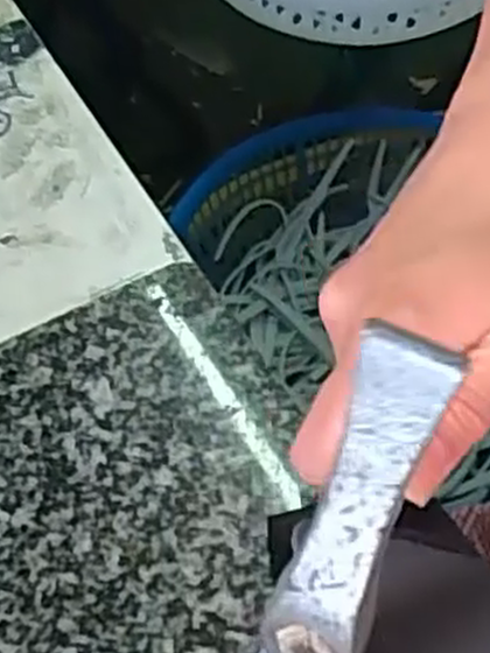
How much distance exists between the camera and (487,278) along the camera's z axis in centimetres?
25.3

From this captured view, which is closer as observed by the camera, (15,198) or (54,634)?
(54,634)

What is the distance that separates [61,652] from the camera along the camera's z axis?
296mm

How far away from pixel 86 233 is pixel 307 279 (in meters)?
0.684

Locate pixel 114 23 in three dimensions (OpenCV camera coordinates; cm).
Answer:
(-22.5, -52.1, 154.2)

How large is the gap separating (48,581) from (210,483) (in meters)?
0.061

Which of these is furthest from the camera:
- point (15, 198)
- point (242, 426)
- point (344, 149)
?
point (344, 149)

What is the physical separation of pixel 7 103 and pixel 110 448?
0.686ft

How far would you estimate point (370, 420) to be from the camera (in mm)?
200

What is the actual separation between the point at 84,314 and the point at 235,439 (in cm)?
7.9

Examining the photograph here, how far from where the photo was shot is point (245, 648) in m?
0.297

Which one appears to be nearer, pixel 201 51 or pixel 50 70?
pixel 50 70

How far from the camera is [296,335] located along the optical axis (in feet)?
3.372

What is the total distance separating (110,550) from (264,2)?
721 mm

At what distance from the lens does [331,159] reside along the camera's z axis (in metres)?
1.109

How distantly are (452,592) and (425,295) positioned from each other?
104 mm

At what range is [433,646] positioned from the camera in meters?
0.294

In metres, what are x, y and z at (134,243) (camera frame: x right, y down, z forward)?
(-0.049, -0.037, 0.407)

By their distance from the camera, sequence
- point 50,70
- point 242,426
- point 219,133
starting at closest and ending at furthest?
point 242,426
point 50,70
point 219,133

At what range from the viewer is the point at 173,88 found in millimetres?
1543

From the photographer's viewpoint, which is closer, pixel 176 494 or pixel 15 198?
pixel 176 494

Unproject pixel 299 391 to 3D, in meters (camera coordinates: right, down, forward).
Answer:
(0.057, 0.067, 1.003)

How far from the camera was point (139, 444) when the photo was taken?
333 millimetres
